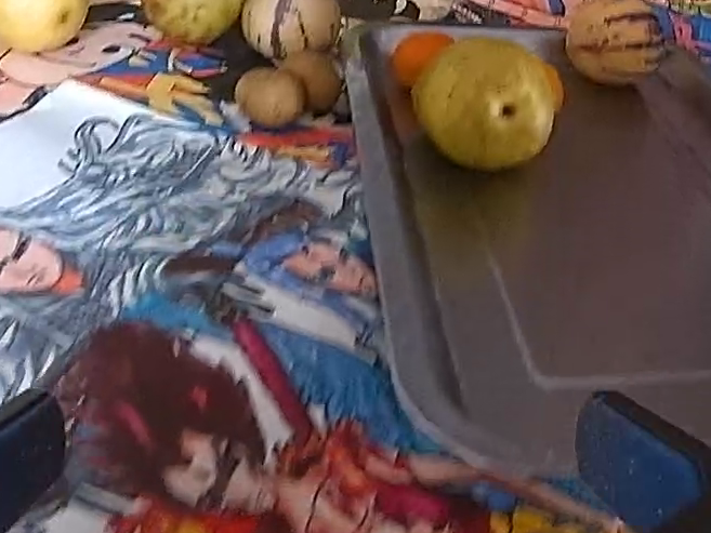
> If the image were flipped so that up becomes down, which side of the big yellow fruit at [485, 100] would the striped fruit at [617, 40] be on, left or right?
right
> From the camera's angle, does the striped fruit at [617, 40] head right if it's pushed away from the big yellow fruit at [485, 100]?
yes
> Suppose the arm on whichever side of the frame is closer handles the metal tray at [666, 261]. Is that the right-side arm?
yes
